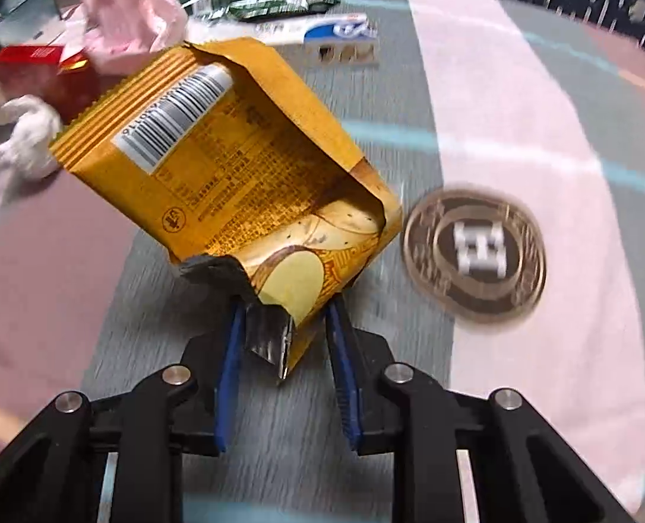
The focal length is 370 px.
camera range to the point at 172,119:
8.0 cm.
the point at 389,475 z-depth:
12.4 cm.
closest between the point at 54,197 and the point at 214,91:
The point at 214,91.
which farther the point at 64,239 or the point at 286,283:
The point at 64,239.
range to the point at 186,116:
8.2 cm.
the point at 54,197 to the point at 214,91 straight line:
16.4 cm.
